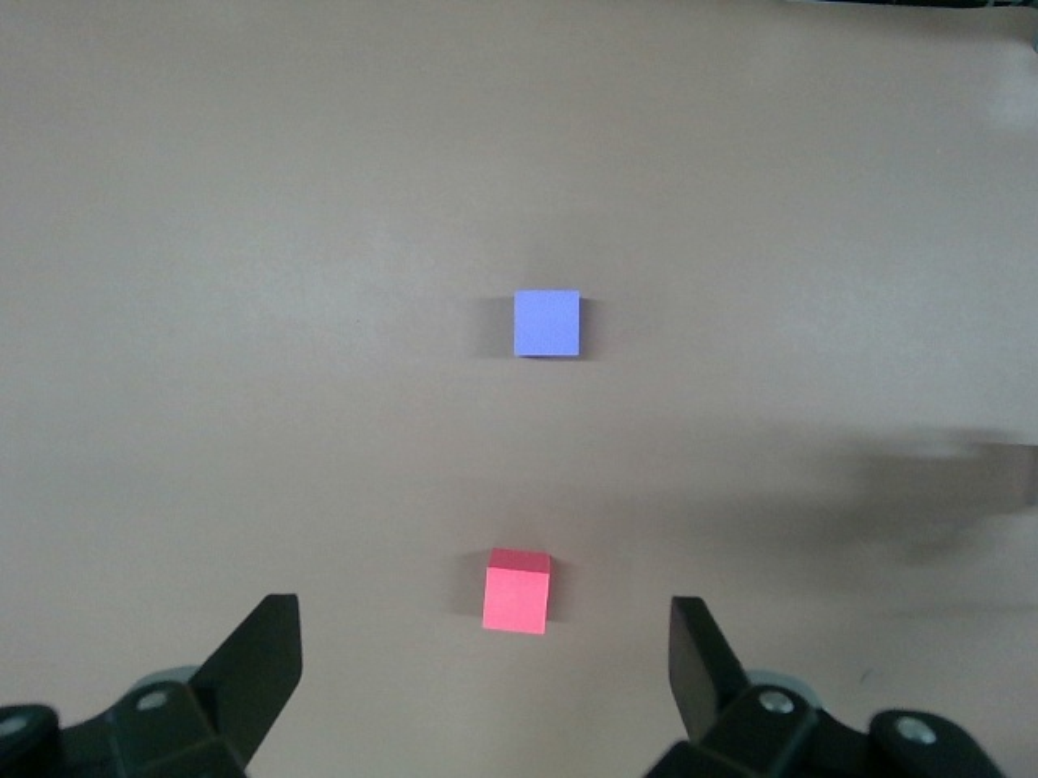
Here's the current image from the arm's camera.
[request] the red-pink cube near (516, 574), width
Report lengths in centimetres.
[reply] 6.0
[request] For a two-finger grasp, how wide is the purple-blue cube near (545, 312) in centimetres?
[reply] 5.9
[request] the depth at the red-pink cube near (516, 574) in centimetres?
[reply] 60.8
